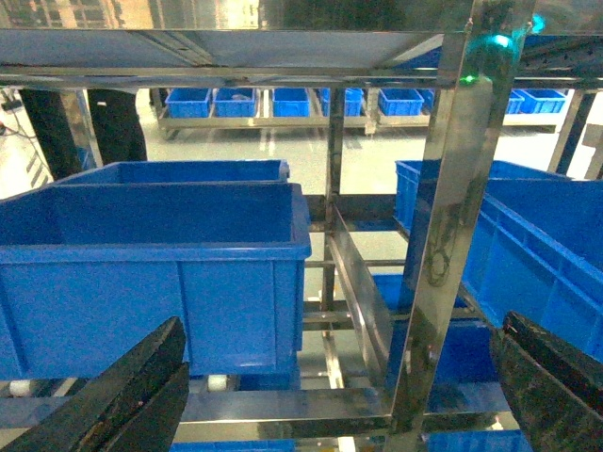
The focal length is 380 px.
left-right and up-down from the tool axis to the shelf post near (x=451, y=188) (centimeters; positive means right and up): 9.7, -4.4
